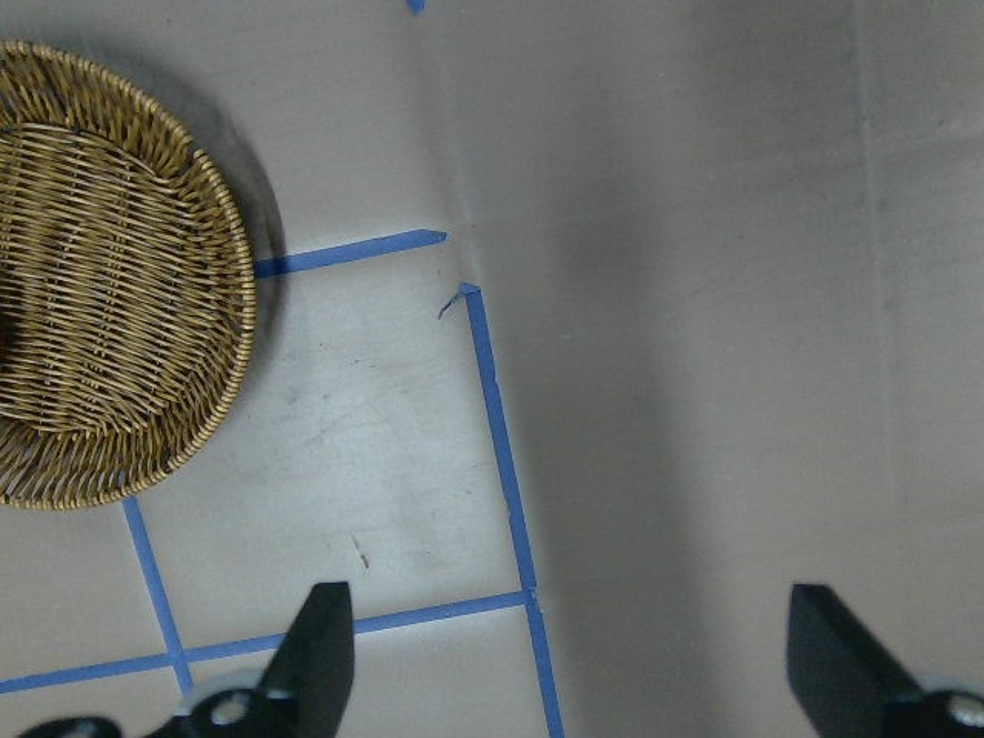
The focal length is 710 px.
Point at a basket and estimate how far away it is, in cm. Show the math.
Pixel: (128, 291)
Opposite edges: (127, 82), (127, 495)
Apparent size = 495 - 82 = 413 px
Actual size: about 22.1 cm
Distance from the camera = focal length * actual size / apparent size = 710 * 22.1 / 413 = 38.0 cm
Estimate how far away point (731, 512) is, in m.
0.45
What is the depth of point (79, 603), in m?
0.46
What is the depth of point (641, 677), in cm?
47.0
